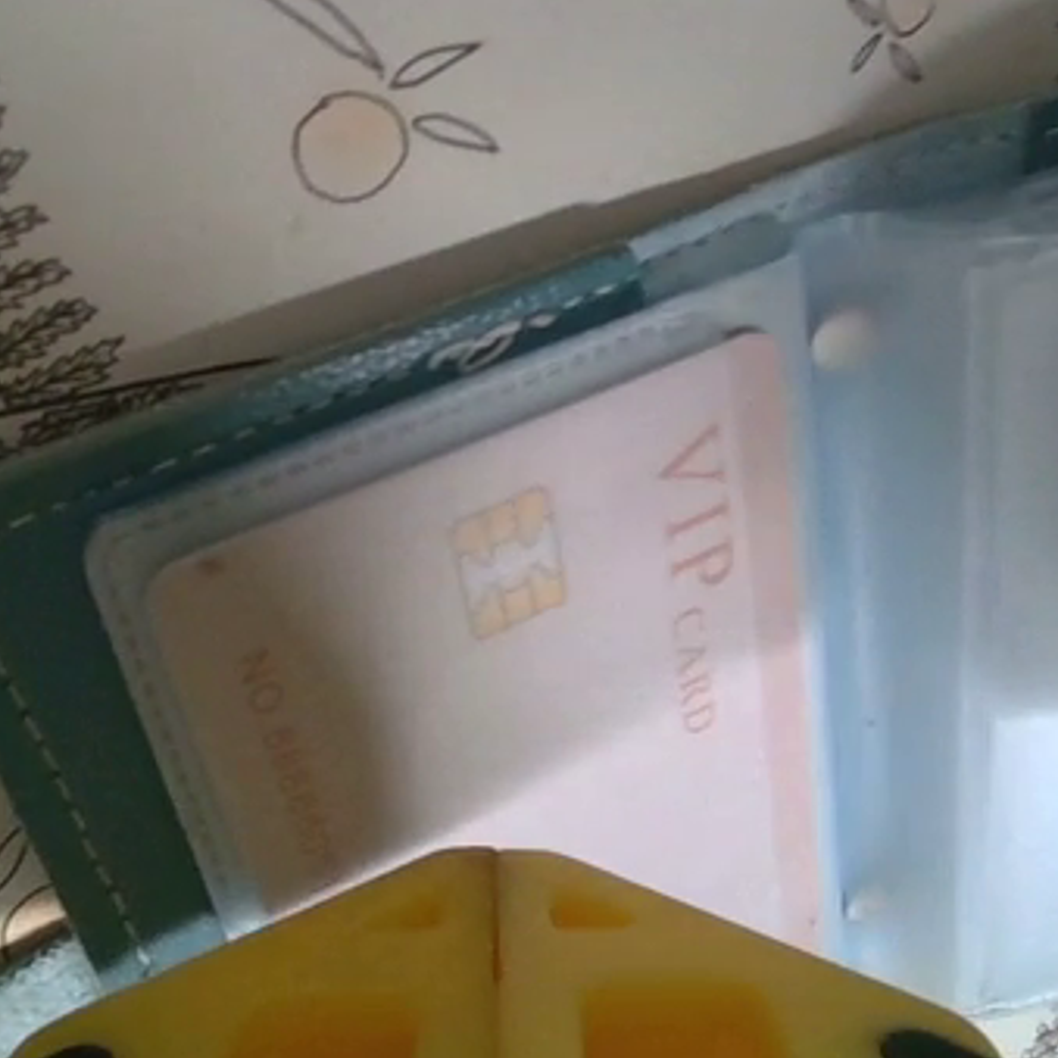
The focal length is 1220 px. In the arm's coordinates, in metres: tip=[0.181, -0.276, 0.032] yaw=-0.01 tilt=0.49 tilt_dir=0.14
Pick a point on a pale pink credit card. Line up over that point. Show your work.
Pale pink credit card: pixel (529, 644)
Going straight down, the gripper lands at: (432, 823)
Offset right in the image ≈ 0.010 m
Offset up in the image ≈ 0.015 m
Image right, in the arm's axes = (cos(yaw), sin(yaw)) = (cos(-0.01), sin(-0.01)) = (1.000, -0.010)
Image up, in the arm's axes = (-sin(yaw), cos(yaw)) = (0.010, 1.000)
Move = offset right * image right + offset up * image up = 0.010 * (1.000, -0.010) + 0.015 * (0.010, 1.000) = (0.010, 0.015) m
New position = tip + move = (0.181, -0.276) + (0.010, 0.015) = (0.191, -0.261) m
Distance to move = sqrt(0.010^2 + 0.015^2) = 0.018 m
Lined up before moving (within 0.02 m)? 0.018 < 0.02, so yes
